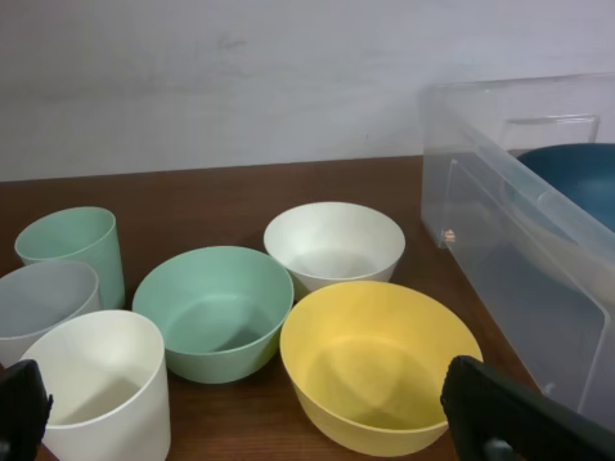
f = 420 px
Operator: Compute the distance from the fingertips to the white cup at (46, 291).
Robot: Approximately 25.0 centimeters.
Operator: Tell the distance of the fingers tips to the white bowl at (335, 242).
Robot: Approximately 33.4 centimeters.
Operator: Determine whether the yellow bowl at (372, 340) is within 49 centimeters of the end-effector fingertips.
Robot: Yes.
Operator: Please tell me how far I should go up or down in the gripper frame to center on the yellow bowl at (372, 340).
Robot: Down 13.9 centimeters.
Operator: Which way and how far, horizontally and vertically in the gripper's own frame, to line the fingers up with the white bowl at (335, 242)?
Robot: Right 8.5 centimeters, then down 12.0 centimeters.
